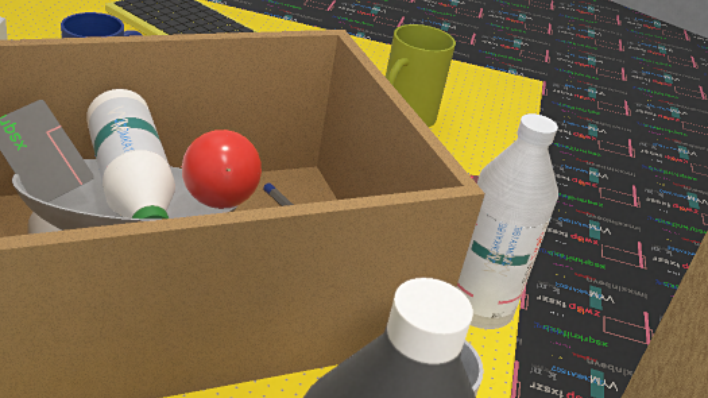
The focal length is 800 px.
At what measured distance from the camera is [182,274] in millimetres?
566

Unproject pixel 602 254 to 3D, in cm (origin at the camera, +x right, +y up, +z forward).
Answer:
(65.0, -14.4, 215.7)

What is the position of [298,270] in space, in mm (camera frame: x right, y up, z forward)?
(-42, -54, 608)

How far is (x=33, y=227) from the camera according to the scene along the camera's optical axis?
69.4cm

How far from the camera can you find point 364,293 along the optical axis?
653 millimetres

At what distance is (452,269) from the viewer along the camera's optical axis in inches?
26.63

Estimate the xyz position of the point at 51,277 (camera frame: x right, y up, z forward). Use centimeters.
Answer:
(-20.0, -5.2, 52.4)

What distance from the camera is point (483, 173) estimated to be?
0.706 meters

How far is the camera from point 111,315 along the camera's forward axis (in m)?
0.563

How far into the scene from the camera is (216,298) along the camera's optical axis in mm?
593

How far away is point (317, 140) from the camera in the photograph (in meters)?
0.911

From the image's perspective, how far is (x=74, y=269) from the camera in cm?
52.7
